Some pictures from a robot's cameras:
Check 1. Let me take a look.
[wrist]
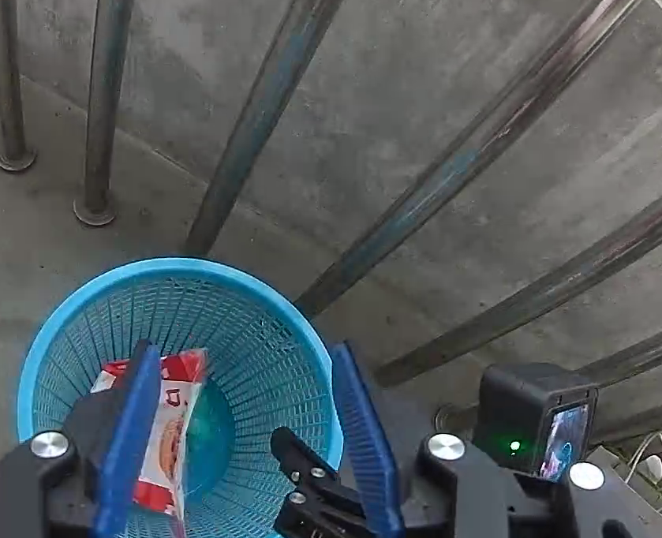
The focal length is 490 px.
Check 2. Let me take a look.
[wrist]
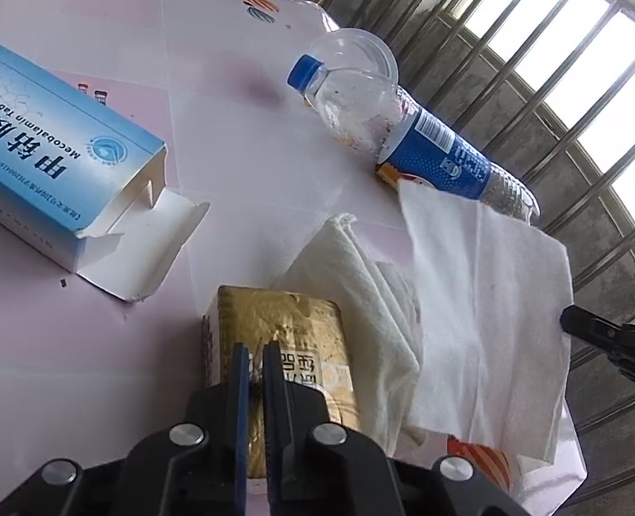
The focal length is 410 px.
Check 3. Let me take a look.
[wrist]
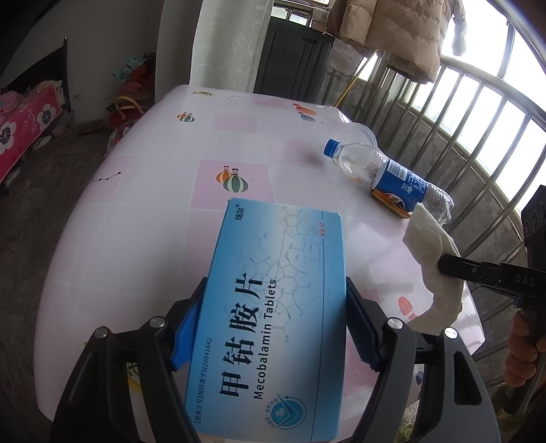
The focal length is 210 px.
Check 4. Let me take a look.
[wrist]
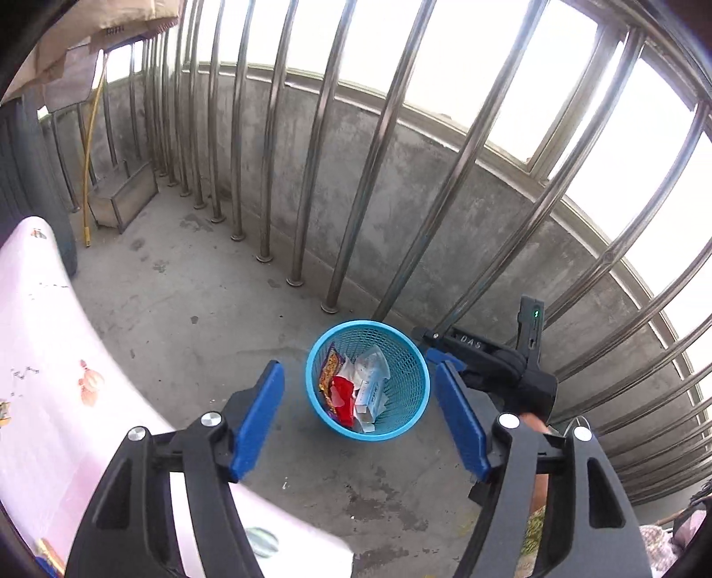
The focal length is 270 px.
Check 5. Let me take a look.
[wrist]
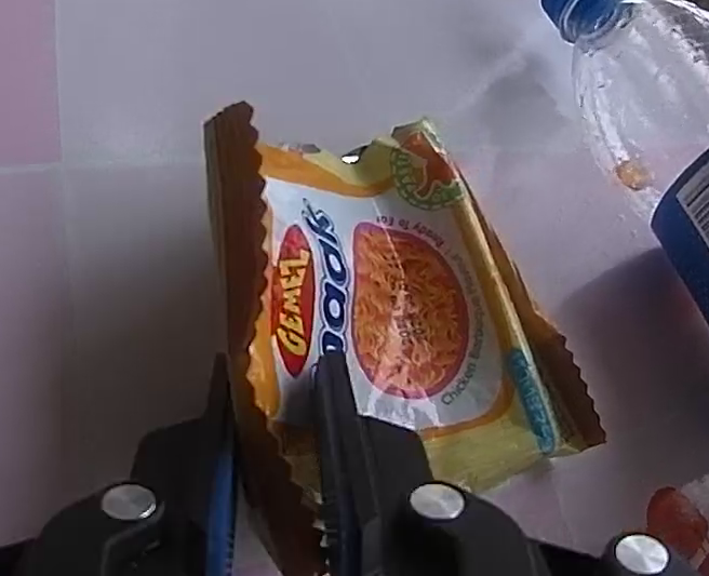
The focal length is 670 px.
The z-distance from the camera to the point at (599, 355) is 6.8 inches.
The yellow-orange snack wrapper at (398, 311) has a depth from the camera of 4.9 inches.
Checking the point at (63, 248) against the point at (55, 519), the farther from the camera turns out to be the point at (63, 248).
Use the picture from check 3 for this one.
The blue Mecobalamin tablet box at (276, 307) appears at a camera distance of 3.6 inches.
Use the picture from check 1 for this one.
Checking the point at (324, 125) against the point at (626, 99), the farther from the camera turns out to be the point at (324, 125).
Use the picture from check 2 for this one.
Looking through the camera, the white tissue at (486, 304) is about 8.1 inches away.
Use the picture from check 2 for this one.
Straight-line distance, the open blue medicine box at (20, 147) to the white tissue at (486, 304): 9.1 inches.
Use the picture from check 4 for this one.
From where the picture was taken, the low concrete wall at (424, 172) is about 20.3 inches away.
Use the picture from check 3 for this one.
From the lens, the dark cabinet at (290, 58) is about 29.2 inches away.
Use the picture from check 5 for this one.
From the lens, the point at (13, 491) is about 4.2 inches away.
